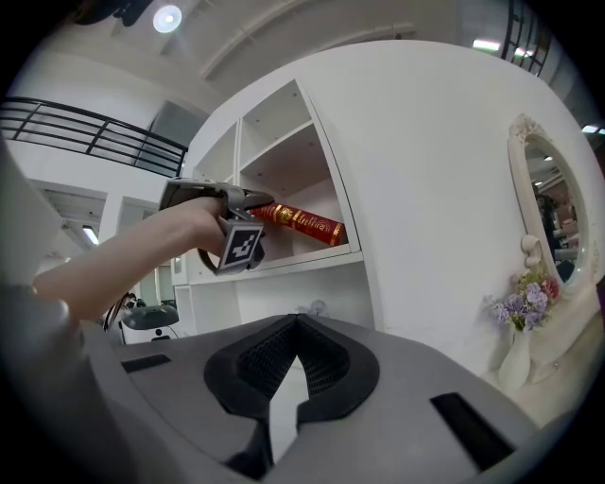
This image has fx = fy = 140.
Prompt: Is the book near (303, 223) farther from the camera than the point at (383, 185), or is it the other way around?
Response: The point at (383, 185).

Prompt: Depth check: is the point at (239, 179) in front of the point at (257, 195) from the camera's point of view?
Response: No.

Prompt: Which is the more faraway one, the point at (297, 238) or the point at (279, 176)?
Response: The point at (297, 238).

